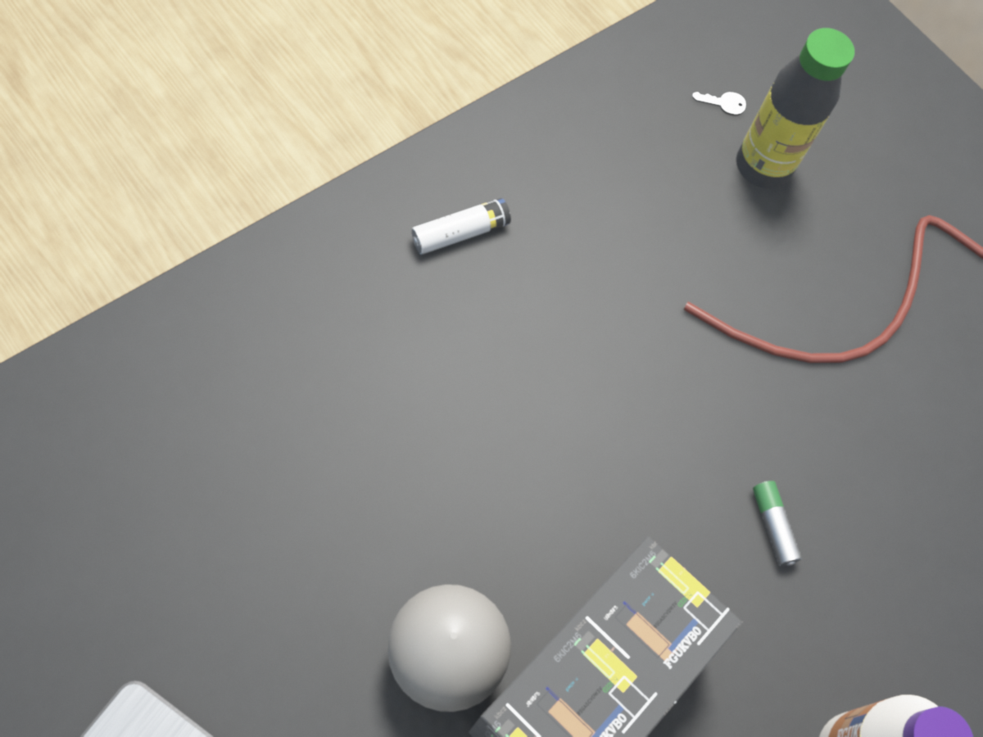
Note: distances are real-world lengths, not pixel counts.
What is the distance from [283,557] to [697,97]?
442 millimetres

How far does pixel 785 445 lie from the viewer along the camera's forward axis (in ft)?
2.316

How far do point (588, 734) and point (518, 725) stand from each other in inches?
1.39

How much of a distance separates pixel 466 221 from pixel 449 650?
29.0 cm

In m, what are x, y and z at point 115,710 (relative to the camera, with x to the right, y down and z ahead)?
(-0.201, 0.182, 0.590)

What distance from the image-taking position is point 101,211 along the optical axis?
1.467 meters

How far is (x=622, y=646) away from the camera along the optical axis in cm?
56.9

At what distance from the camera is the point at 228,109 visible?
1553 millimetres

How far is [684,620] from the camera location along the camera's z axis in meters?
0.577

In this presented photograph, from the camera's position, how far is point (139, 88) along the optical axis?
5.091 ft

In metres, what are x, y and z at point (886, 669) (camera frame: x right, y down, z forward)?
(0.233, 0.178, 0.654)

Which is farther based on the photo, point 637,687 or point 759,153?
point 759,153

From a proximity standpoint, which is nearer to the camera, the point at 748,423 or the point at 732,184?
the point at 748,423

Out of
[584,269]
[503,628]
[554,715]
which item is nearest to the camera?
[554,715]

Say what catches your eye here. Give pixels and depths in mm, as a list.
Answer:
- box (618,656): 566 mm

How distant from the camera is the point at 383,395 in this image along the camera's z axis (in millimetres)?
692

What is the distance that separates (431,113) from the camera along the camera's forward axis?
158.5 cm

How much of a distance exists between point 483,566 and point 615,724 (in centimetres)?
13.6
